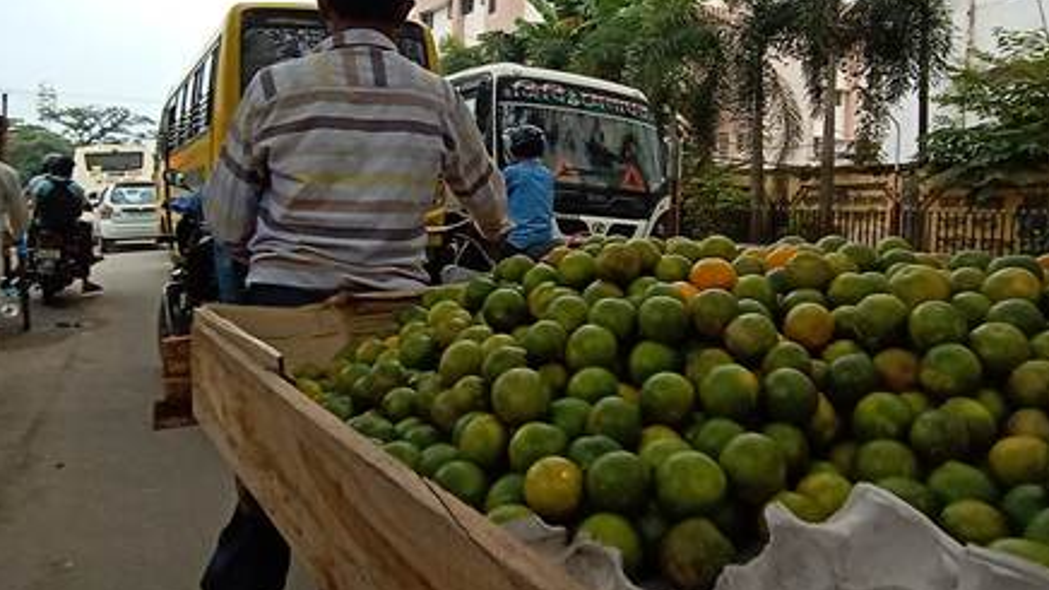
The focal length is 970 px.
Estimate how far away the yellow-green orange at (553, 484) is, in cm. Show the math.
Endpoints: (553, 455), (553, 521)
Real size ≈ 10.1 cm
Size in pixels = 521 − 455 = 66 px
Distance = focal length × real size ÷ size in pixels = 970 × 10.1 ÷ 66 = 148.4 cm
